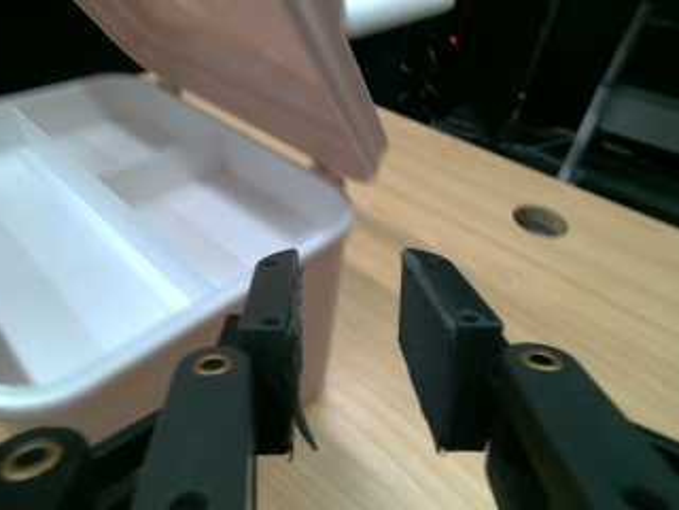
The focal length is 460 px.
Point to the white box, then give the depth in cm. (79, 279), 19 cm
